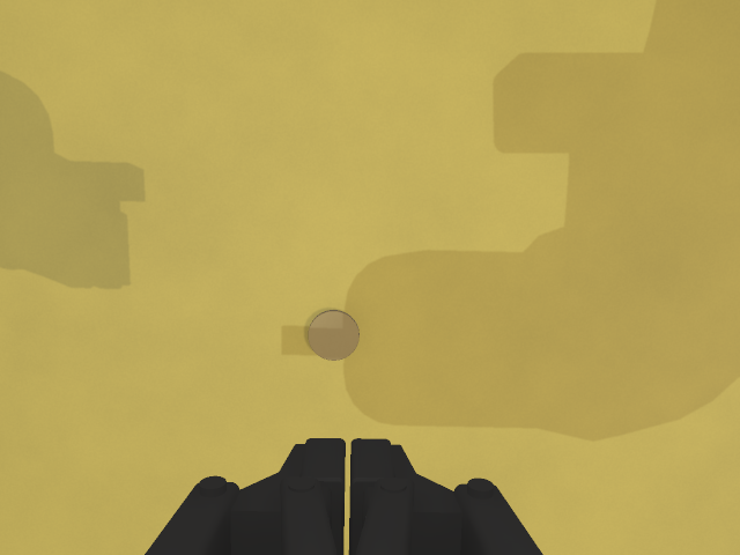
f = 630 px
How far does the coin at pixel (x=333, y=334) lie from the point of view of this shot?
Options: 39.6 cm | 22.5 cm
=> 22.5 cm
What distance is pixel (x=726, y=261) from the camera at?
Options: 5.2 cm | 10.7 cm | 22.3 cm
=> 22.3 cm
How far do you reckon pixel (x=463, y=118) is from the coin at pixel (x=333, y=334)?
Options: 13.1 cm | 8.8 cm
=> 8.8 cm
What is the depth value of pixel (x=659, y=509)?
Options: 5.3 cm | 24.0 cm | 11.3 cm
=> 24.0 cm
